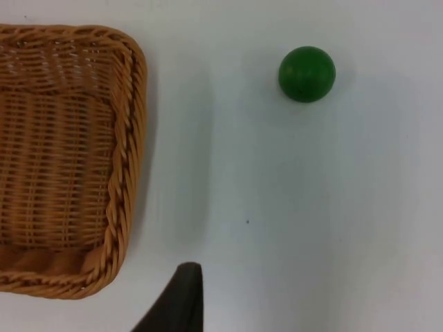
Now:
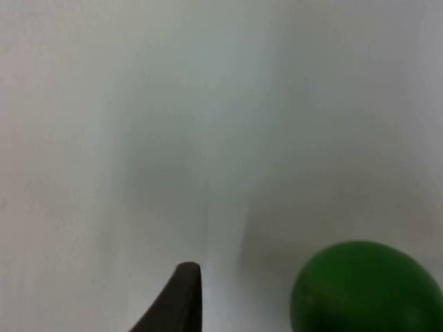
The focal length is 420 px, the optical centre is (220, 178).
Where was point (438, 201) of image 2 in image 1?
[338, 52]
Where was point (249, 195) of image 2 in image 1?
[263, 54]
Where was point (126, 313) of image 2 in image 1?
[215, 98]
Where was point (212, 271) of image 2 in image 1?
[250, 82]
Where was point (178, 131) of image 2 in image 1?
[234, 33]
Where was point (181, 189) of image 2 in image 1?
[236, 53]
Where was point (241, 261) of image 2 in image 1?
[261, 77]
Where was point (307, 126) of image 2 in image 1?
[284, 28]
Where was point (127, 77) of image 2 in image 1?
[214, 15]
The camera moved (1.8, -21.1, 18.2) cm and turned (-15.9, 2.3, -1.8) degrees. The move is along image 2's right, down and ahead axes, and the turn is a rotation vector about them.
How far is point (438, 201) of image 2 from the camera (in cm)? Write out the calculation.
Match in image 1: (338, 52)
Lens distortion: small
Corrected for the turn = (338, 52) rotated by (15.9, -2.3, 1.8) degrees = (341, -84)
Parallax in y = -84 - 201 = -285 px
Pixels from centre = -84 - 178 = -262 px
Depth = (focal length * move down - pixels from centre * move ahead) / parallax = (420 * (-21.1) - (-262) * 18.2) / (-285) = (-8862 - (-4768.4)) / (-285) = -4093.6 / (-285) = 14.4 cm
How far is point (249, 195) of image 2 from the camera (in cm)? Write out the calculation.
Match in image 1: (263, 54)
Lens distortion: small
Corrected for the turn = (263, 54) rotated by (15.9, -2.3, 1.8) degrees = (257, -86)
Parallax in y = -86 - 195 = -281 px
Pixels from centre = -86 - 178 = -264 px
Depth = (focal length * move down - pixels from centre * move ahead) / parallax = (420 * (-21.1) - (-264) * 18.2) / (-281) = (-8862 - (-4804.8)) / (-281) = -4057.2 / (-281) = 14.4 cm
